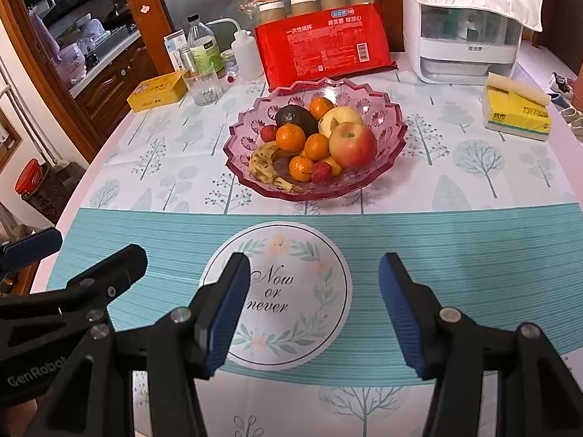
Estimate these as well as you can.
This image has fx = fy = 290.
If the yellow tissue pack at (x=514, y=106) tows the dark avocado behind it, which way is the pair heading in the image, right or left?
Right

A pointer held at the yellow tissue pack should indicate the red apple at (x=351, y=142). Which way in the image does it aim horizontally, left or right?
Left

